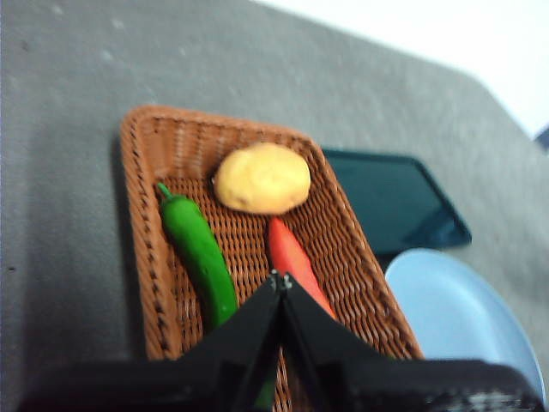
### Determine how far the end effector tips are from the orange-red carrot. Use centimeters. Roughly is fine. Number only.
19

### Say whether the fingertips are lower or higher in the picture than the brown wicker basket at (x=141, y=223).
lower

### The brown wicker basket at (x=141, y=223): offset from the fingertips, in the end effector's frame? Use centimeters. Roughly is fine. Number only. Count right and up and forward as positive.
-9, -3, 12

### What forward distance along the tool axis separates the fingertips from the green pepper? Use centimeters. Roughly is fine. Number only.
14

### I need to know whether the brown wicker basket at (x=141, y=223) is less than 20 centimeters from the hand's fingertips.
yes

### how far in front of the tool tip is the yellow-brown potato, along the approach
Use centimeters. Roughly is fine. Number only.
20

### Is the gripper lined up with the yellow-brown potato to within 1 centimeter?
no

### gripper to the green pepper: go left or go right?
left

